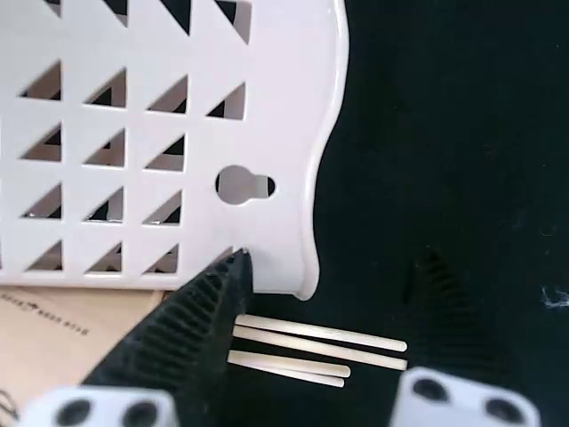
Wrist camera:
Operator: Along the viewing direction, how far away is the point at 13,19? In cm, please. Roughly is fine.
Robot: 12 cm.
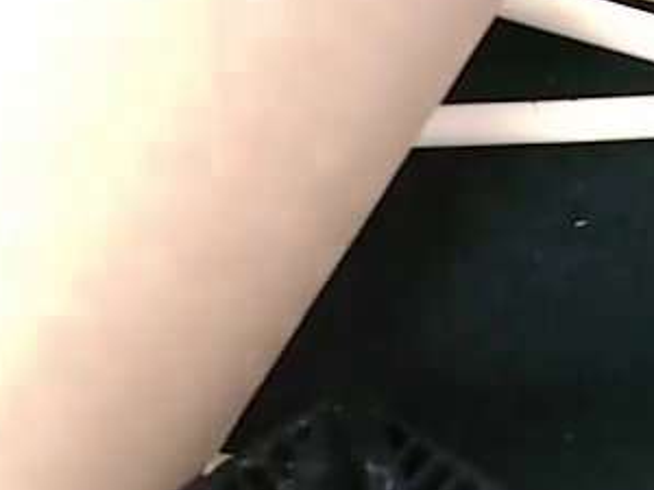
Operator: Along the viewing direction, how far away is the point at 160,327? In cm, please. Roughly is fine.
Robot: 10 cm.
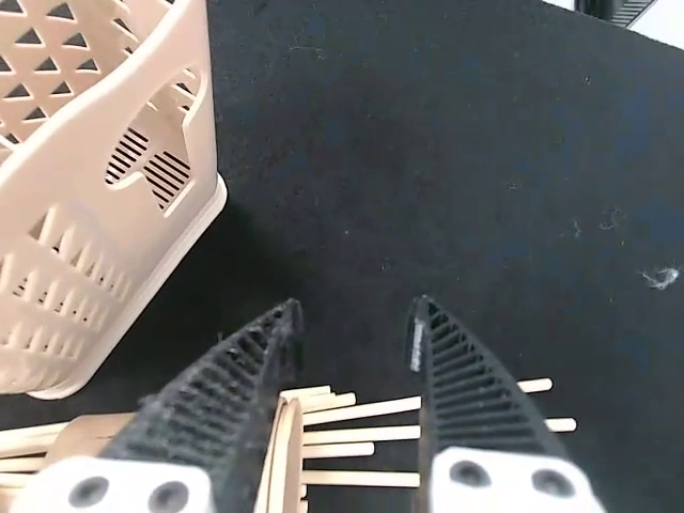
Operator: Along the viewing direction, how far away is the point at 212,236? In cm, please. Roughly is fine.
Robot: 27 cm.
